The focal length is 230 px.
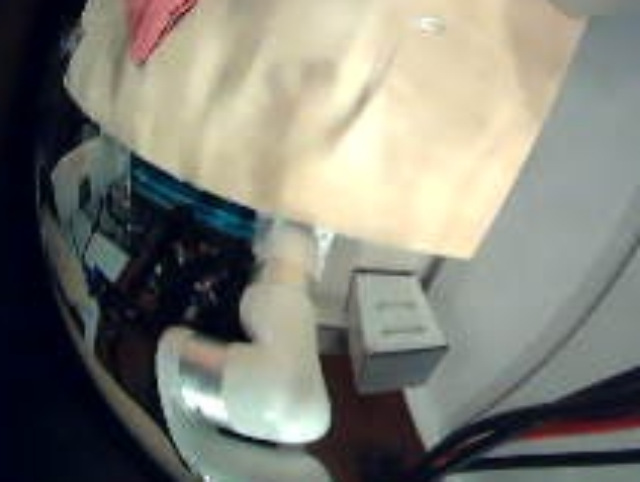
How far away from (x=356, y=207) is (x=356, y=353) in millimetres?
1007

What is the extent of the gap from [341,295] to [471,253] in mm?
1224

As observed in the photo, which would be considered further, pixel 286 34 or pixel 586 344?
pixel 586 344

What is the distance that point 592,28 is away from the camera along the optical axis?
5.50 inches

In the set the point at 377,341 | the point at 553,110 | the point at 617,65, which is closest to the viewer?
the point at 617,65

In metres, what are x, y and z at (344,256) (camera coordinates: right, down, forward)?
(0.134, 0.086, 1.376)

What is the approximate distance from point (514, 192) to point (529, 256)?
0.935ft

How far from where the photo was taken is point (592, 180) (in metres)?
0.33

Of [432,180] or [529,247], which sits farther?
[529,247]

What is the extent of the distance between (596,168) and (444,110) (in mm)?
652

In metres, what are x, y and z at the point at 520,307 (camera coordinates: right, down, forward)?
(0.691, 0.321, 0.655)

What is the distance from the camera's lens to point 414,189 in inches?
13.14

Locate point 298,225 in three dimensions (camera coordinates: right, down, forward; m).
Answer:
(-0.034, -0.023, 0.396)

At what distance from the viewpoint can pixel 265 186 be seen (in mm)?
361

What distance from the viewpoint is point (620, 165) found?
0.747ft

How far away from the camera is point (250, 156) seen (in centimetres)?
33.6

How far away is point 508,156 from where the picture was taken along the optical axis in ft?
0.90

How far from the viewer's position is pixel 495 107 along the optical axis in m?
0.23

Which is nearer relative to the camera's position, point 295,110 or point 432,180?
point 295,110

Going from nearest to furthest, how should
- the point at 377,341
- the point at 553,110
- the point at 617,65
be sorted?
1. the point at 617,65
2. the point at 553,110
3. the point at 377,341

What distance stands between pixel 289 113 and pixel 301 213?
0.491 ft

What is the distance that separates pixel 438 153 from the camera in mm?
293

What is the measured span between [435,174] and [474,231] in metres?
0.16
